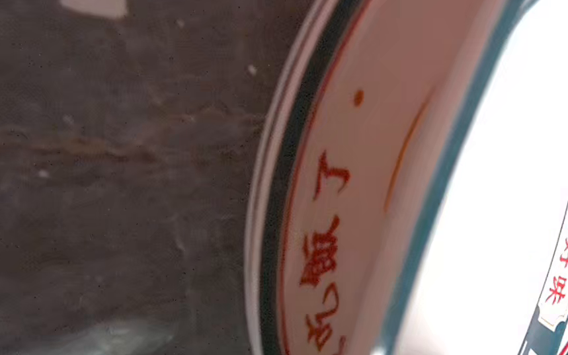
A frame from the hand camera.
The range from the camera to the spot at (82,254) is 9.6 cm.
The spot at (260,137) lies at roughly 10.5 cm from the camera.
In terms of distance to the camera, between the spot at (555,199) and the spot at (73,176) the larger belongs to the spot at (555,199).
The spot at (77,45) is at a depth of 8.8 cm.
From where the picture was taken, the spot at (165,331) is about 10.7 cm away.
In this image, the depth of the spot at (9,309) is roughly 9.3 cm.
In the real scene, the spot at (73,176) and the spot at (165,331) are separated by 3.6 cm, point to point.
